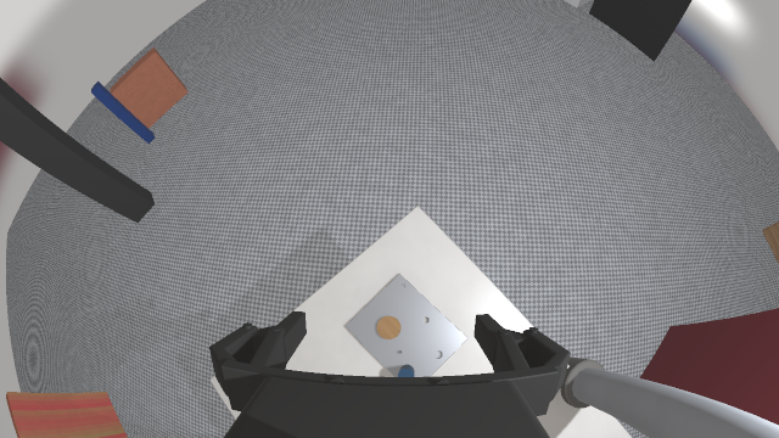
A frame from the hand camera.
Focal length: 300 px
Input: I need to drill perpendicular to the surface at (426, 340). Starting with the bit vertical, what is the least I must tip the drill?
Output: 0 degrees.
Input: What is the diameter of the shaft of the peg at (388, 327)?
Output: 3.9 centimetres.
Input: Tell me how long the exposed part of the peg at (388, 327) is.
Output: 0.7 centimetres.
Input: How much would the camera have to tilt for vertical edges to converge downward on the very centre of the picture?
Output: 21 degrees.
